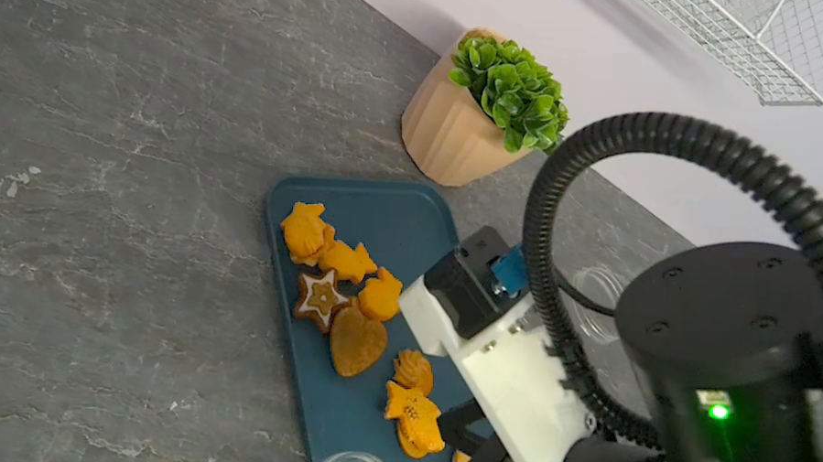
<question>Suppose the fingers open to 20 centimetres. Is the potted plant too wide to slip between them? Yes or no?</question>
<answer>no</answer>
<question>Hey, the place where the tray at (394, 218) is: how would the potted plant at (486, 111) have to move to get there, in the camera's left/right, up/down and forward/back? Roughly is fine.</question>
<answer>left 8 centimetres / down 10 centimetres / forward 5 centimetres</answer>
